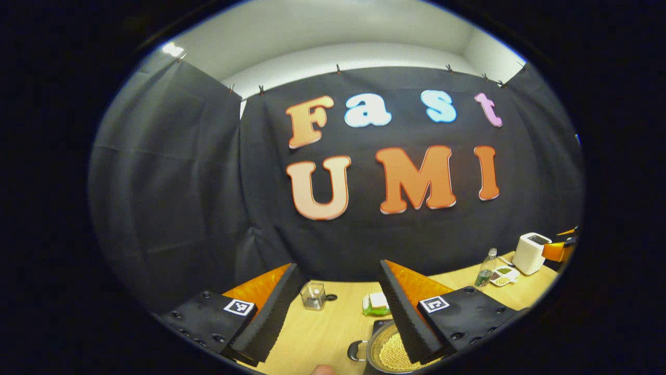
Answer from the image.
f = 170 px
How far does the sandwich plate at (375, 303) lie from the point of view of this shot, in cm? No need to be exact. 42 cm, roughly.
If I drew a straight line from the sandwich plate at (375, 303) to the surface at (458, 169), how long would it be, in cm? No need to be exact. They're about 71 cm apart.
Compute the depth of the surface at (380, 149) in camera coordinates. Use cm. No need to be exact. The surface at (380, 149) sits about 68 cm away.
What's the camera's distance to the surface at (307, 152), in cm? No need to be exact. That's 78 cm.
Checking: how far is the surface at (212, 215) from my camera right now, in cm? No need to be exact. It's roughly 54 cm from the lens.
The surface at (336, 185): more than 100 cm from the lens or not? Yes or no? no
